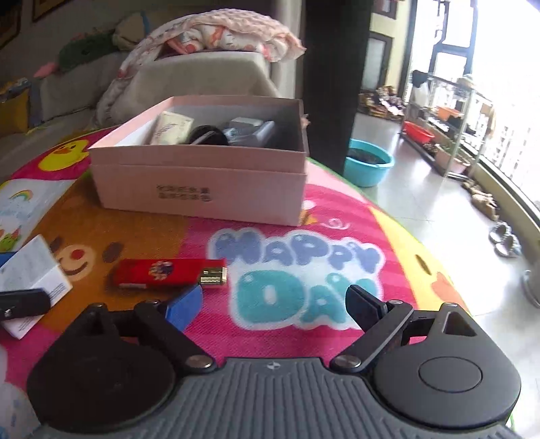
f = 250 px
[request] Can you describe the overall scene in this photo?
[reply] A table with a colourful patterned cover holds a pink box of small items and a red cylindrical object, with black gripper parts in the foreground. Behind it is a sofa draped with a patterned cloth. To the right, a shiny pale floor leads to bright windows, with a blue tub and a small rack on it.
[request] How far would I have to move to get from point <352, 31> to the point at <338, 216> in a straight line (centimetres)? Just the number.
[reply] 91.1
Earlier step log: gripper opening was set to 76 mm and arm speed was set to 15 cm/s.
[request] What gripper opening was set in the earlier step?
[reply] 76 mm
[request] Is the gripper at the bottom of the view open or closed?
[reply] The gripper is open, with a wide gap between its two black fingers.
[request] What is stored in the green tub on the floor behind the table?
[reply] The tub is blue; its contents look dark.
